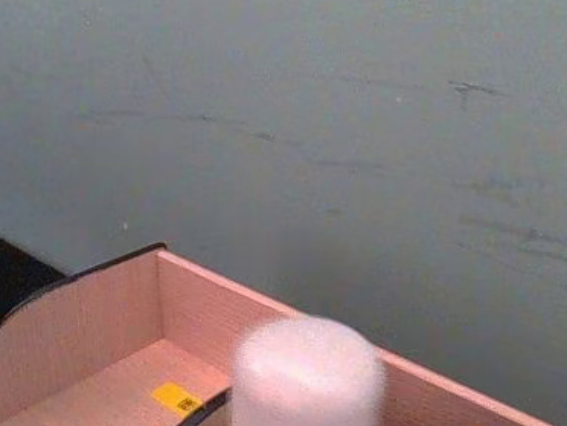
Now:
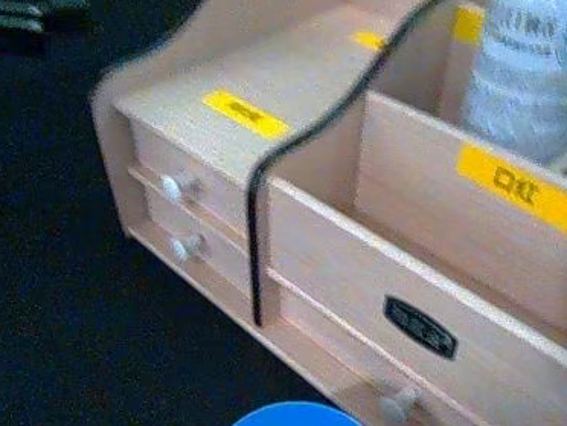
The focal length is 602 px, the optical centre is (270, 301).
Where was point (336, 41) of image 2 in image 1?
[134, 400]
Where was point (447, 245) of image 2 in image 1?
out of view
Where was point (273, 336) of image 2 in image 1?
out of view
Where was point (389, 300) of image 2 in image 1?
out of view
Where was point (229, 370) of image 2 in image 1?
out of view
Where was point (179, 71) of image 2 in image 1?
out of view
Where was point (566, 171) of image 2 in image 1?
out of view
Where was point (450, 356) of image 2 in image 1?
out of view
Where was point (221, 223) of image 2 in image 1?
out of view
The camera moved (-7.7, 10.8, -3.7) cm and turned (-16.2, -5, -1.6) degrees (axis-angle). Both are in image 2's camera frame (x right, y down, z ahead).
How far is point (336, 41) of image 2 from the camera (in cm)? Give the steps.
In image 1: (134, 400)
Lens distortion: small
With the camera's turn undone = (134, 400) rotated by (16.2, 5, 1.6) degrees = (189, 225)
Parallax in y = 225 − 41 = 184 px
Pixels from centre = 225 − 301 = -76 px
Depth = (focal length × move down − pixels from centre × move ahead) / parallax = (602 × 10.8 − (-76) × (-3.7)) / 184 = (6501.6 − 281.2) / 184 = 6220.4 / 184 = 33.8 cm
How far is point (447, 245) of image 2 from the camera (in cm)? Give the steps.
In image 1: out of view, so can't triangulate
Estimated depth ≈ 25.6 cm
